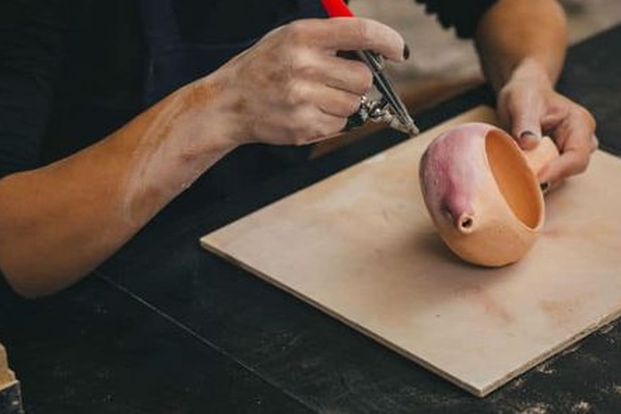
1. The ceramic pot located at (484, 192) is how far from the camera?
1252 mm
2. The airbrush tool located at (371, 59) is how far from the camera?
1270 mm
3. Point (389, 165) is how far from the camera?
1431 mm
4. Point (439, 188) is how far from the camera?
1266 mm
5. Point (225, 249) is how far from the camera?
1324 mm
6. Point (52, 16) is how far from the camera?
1404 mm
